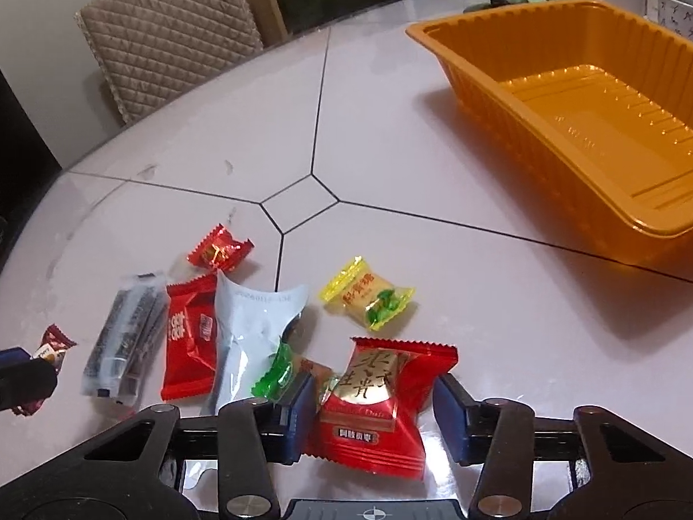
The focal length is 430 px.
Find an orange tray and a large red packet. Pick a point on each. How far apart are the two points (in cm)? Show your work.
Orange tray: at (633, 125), depth: about 28.0 cm
Large red packet: at (366, 428), depth: about 14.5 cm
Gap across the image: about 27.2 cm
Depth gap = 28.0 - 14.5 = 13.5 cm
Distance = sqrt(gap across the image^2 + depth gap^2) = sqrt(27.2^2 + 13.5^2) = 30.4 cm
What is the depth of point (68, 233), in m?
0.362
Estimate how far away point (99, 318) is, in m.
0.271
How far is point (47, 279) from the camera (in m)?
0.322
